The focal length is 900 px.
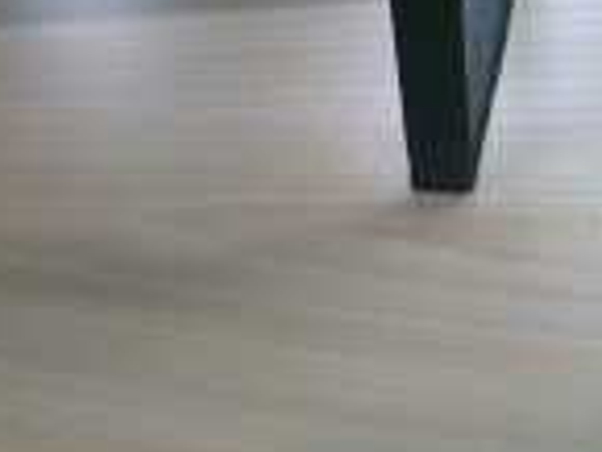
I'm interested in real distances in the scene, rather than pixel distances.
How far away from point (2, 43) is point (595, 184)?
0.541 feet

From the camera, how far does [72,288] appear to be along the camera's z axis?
0.160 metres

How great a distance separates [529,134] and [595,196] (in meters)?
0.021

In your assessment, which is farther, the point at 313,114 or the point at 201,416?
the point at 313,114

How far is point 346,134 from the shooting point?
0.187 meters

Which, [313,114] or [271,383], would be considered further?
[313,114]

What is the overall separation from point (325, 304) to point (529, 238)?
35 mm

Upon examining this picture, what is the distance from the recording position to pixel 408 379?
0.444 ft

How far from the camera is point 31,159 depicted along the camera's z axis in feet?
0.643

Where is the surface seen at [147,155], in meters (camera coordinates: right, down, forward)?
(-0.033, -0.015, 0.191)

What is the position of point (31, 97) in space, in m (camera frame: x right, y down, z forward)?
(-0.068, -0.033, 0.220)

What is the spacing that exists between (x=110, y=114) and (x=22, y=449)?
97 millimetres

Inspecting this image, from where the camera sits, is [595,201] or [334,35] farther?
[334,35]

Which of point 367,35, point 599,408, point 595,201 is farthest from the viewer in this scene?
point 367,35

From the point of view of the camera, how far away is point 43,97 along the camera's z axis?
0.219 metres

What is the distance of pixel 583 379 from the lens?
0.132m

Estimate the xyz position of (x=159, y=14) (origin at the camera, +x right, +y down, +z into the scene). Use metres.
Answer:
(-0.039, -0.059, 0.247)

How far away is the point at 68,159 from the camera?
0.194 metres

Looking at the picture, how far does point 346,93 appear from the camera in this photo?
200mm

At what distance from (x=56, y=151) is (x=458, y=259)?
94 millimetres

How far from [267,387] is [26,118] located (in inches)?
4.29

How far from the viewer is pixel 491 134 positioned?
0.180 metres

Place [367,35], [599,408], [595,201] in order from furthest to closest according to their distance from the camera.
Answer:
[367,35], [595,201], [599,408]
